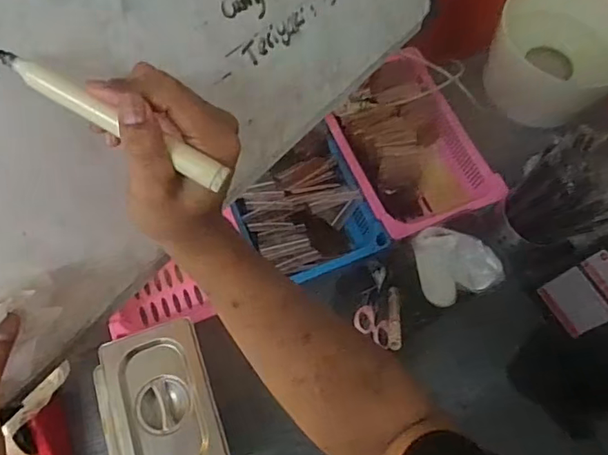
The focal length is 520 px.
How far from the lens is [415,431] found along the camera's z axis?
15.04 inches

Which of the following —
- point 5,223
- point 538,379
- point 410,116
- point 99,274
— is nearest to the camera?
point 5,223

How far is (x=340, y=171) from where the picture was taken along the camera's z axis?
794 millimetres

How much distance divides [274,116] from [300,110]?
2.9 cm

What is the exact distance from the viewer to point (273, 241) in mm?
750

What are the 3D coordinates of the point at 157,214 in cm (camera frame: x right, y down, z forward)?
(-8.4, -0.7, 29.9)

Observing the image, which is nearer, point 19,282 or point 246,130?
point 19,282

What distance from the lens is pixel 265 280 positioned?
14.42 inches

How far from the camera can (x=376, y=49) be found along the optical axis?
520 millimetres

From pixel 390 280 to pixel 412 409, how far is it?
36.2 cm

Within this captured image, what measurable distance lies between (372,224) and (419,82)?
25.9cm

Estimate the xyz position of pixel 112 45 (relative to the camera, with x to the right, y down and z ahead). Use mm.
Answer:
(-121, -116, 328)

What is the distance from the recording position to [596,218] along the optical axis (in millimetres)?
626

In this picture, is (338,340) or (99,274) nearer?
(99,274)

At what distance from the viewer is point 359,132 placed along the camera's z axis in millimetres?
780

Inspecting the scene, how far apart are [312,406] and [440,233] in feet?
1.279

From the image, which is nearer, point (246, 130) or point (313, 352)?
point (313, 352)

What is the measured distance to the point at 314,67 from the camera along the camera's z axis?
465 millimetres

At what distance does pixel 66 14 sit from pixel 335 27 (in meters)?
0.244

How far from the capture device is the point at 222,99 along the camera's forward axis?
0.395 m

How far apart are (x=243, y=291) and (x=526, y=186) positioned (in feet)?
1.444

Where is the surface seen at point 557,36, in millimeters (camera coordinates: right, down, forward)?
(408, -309, 838)

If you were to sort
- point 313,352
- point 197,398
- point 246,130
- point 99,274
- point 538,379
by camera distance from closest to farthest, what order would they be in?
point 99,274 → point 313,352 → point 246,130 → point 197,398 → point 538,379
